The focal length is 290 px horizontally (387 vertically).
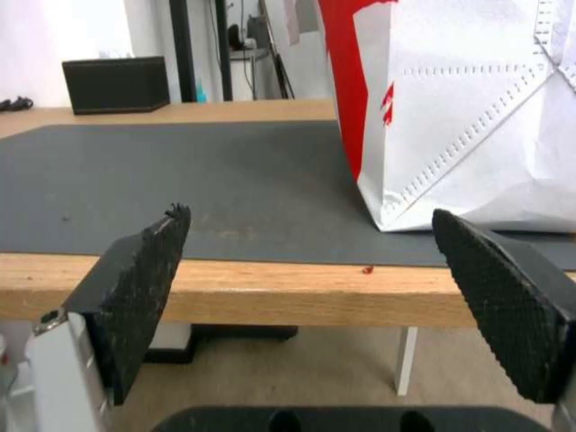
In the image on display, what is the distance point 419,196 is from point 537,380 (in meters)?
0.17

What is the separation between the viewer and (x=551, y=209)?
21.9cm

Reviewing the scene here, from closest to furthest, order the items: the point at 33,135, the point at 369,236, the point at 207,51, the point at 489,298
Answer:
the point at 489,298 < the point at 369,236 < the point at 33,135 < the point at 207,51

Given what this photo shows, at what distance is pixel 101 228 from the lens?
0.29 meters

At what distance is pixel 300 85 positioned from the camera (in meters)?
2.97

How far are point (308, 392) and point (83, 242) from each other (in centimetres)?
95.3

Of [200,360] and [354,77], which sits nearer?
[354,77]

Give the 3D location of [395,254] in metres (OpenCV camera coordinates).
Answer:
(0.086, 0.023, 0.235)

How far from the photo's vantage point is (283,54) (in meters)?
2.87

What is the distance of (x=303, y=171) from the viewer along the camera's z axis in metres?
0.38

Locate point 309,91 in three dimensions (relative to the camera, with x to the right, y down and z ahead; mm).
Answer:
(219, -956, 2978)

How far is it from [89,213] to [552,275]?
1.225 ft

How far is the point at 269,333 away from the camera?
125.9 cm

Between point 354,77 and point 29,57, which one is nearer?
point 354,77

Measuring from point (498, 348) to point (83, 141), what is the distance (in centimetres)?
64.3

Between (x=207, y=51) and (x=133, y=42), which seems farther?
(x=207, y=51)

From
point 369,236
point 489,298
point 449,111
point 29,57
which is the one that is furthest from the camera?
point 29,57

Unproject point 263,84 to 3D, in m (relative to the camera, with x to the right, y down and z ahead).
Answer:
(-0.199, -0.797, 2.355)

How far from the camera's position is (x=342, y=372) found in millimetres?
1114

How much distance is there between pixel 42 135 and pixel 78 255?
1.522ft

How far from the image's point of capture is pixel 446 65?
0.20 meters

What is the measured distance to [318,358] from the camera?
116.4 cm

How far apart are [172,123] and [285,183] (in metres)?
0.39
